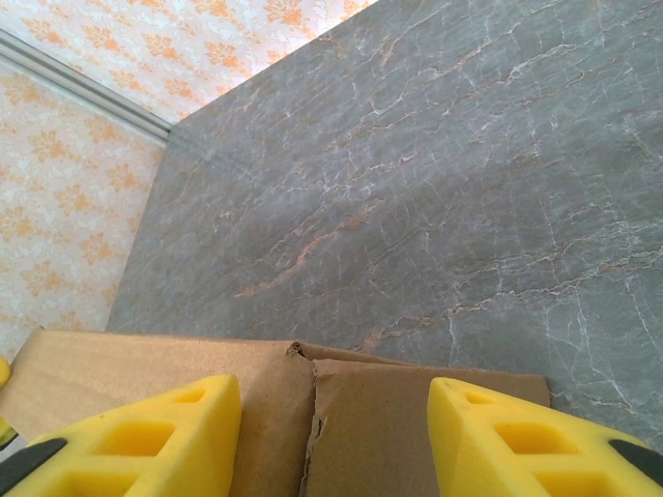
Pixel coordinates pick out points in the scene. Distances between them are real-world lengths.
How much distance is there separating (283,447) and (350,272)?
0.23m

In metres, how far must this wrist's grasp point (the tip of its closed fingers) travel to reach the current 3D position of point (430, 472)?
0.04

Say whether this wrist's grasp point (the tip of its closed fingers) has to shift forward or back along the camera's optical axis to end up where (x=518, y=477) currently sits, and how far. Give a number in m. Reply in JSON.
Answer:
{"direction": "back", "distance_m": 0.038}

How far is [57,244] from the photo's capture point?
2.204ft

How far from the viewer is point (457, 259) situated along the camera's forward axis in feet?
0.84

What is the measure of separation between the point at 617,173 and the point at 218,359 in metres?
0.21

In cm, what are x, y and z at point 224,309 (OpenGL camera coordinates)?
(-11.6, -6.7, -42.2)

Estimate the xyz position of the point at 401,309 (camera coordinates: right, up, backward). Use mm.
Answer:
(44, -43, -272)

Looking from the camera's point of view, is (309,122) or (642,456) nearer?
(642,456)

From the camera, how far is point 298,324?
33.6cm

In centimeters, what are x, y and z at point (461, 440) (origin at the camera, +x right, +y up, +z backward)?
(2.3, -3.6, -7.4)

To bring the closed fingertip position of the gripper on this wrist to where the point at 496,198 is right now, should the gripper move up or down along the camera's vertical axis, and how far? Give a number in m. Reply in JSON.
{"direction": "up", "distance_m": 0.064}

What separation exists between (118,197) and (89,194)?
0.158 feet

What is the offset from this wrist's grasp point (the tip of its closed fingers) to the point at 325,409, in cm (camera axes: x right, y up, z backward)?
(-0.3, -0.4, -0.3)

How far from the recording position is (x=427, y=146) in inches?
11.95

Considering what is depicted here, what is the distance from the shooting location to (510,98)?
0.27 meters

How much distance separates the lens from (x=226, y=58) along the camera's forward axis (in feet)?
1.91

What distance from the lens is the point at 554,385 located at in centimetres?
19.6

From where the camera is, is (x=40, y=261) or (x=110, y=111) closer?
(x=40, y=261)

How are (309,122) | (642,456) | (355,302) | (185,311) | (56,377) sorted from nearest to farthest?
(642,456) → (56,377) → (355,302) → (309,122) → (185,311)

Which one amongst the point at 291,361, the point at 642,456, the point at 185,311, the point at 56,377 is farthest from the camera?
the point at 185,311

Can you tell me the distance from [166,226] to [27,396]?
41.8 centimetres

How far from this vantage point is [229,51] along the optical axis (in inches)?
22.32

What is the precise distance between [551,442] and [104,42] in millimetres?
746

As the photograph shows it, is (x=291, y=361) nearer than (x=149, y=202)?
Yes

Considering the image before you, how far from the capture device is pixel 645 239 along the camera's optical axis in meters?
0.19

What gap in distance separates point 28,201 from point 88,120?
0.18 meters
